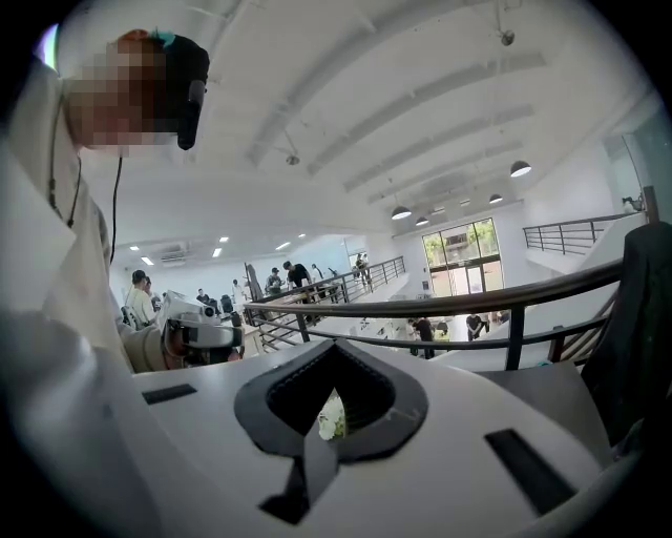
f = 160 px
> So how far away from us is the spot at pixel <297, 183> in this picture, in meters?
about 2.829 meters
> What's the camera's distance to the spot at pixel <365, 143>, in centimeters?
about 219.2 centimeters
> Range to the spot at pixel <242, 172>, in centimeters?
about 208.1 centimeters
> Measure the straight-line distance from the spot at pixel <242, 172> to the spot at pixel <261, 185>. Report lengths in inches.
about 16.1 inches
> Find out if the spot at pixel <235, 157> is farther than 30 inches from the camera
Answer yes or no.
yes
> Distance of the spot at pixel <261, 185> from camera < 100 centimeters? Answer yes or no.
no
